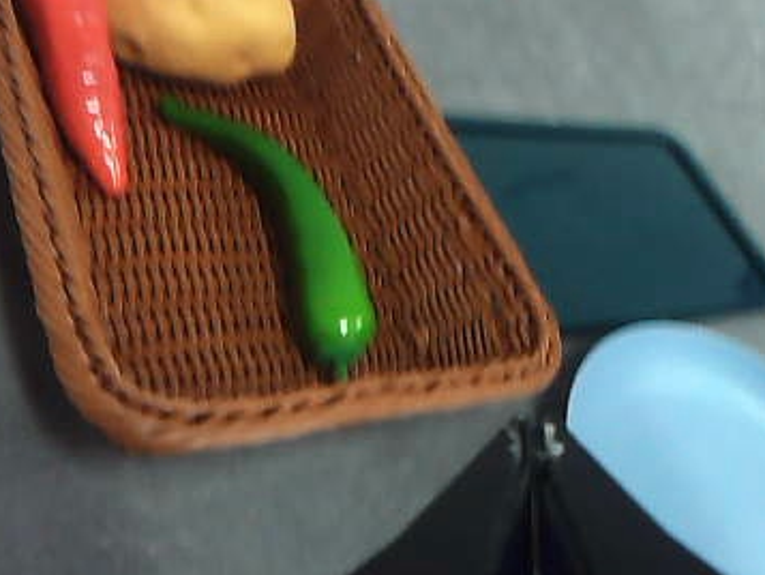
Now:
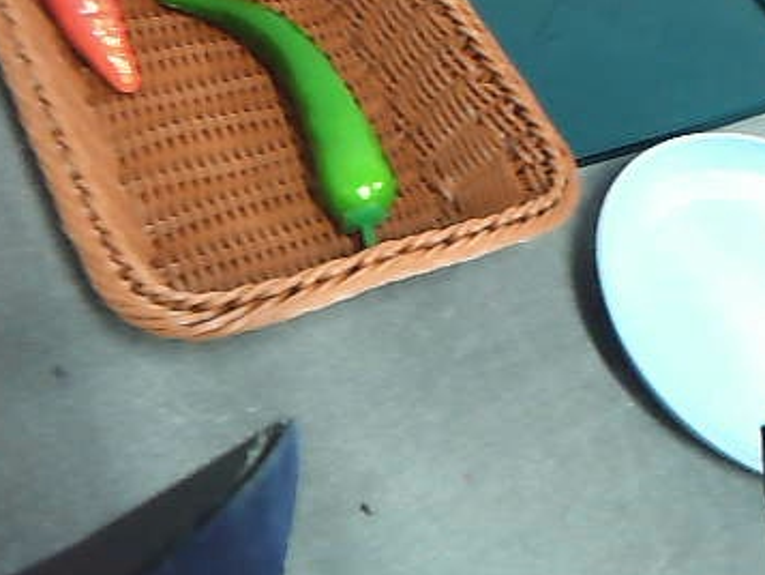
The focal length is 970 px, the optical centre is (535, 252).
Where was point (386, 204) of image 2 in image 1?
[363, 343]
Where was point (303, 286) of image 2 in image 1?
[279, 409]
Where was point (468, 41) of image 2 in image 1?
[464, 200]
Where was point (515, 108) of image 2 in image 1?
[503, 269]
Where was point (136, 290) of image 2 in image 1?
[103, 386]
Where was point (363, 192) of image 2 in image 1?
[342, 326]
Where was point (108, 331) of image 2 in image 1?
[44, 433]
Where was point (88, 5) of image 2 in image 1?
[94, 104]
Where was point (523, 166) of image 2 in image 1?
[507, 325]
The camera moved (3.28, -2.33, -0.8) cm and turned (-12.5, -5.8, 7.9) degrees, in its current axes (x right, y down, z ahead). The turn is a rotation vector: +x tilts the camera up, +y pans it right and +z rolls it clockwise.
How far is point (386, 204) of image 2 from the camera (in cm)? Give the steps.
In image 1: (363, 343)
Lens distortion: small
Without the rotation = (363, 343) rotated by (12.5, 5.8, -7.9) degrees = (462, 147)
Parallax in x = 462 − 386 = 76 px
Pixels from centre = 462 − 535 = -73 px
Depth = (focal length × move right − pixels from centre × move ahead) ÷ parallax = (970 × 3.28 − (-73) × (-0.8)) ÷ 76 = (3181.6 − 58.4) ÷ 76 = 3123.2 ÷ 76 = 41.1 cm
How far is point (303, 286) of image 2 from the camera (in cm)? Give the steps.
In image 1: (279, 409)
Lens distortion: small
Without the rotation = (279, 409) rotated by (12.5, 5.8, -7.9) degrees = (393, 221)
Parallax in x = 393 − 303 = 90 px
Pixels from centre = 393 − 535 = -142 px
Depth = (focal length × move right − pixels from centre × move ahead) ÷ parallax = (970 × 3.28 − (-142) × (-0.8)) ÷ 90 = (3181.6 − 113.6) ÷ 90 = 3068 ÷ 90 = 34.1 cm
